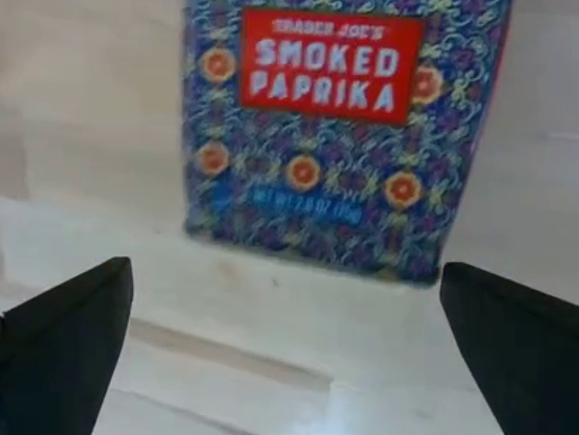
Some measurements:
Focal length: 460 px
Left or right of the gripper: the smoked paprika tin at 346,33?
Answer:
right
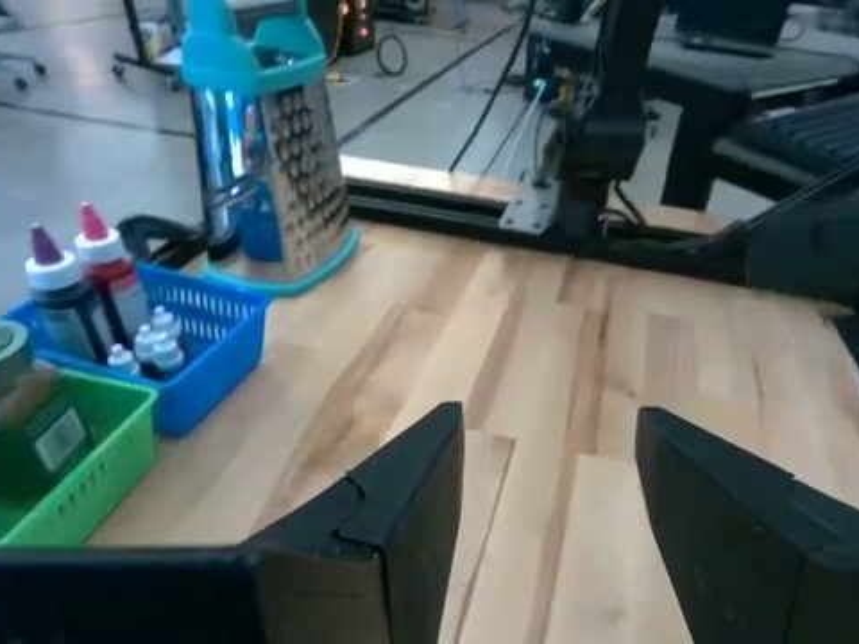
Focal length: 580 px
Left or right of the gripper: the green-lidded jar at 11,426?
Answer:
left
